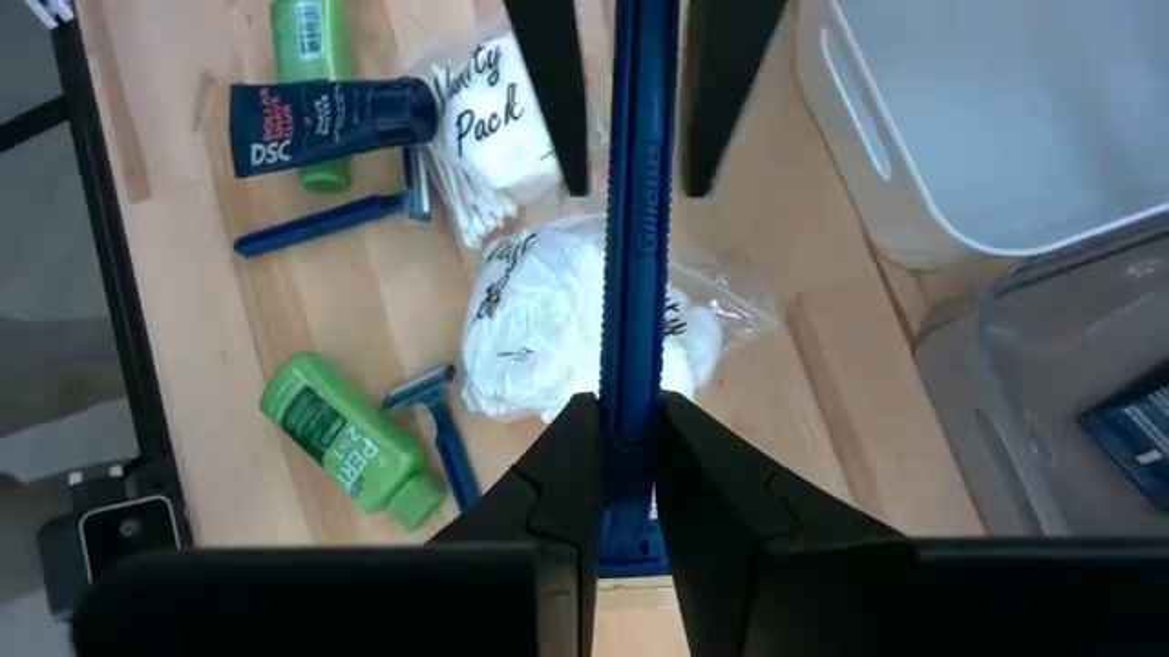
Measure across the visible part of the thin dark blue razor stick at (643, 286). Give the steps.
Real span: about 1.0 cm
Opposite edges: (605, 286), (667, 287)
Span in the image = sqrt((667 - 605)^2 + (287 - 286)^2) = 62 px
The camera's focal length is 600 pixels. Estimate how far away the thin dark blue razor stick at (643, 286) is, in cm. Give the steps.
Depth = focal length * real span / span in the image = 600 * 1.0 / 62 = 9.7 cm
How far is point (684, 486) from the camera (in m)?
0.088
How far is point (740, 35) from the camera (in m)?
0.090
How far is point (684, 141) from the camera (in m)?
0.101
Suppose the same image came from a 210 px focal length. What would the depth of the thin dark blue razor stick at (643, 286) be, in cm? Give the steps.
Depth = focal length * real span / span in the image = 210 * 1.0 / 62 = 3.4 cm
